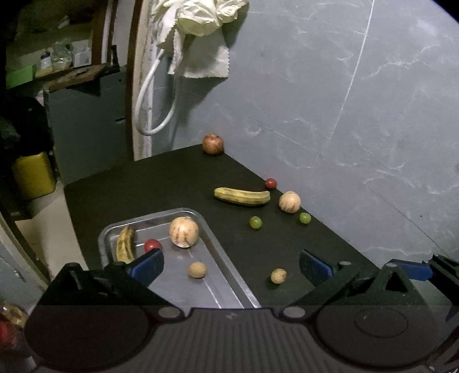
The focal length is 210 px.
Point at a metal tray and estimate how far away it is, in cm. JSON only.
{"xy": [222, 289], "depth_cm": 31.9}
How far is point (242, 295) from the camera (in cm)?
30.9
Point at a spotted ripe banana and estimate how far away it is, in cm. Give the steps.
Position in the image: (233, 196)
Edge pixels: (214, 195), (270, 199)
Span in the image = √((270 − 214)² + (199 − 195)²) = 56 px
Real span ≈ 12.8 cm
Distance = focal length × real span / span in the image = 210 × 12.8 / 56 = 48.0 cm
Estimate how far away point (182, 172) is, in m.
0.54
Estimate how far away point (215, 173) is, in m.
0.56
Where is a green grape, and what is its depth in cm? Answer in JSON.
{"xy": [255, 223], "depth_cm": 42.5}
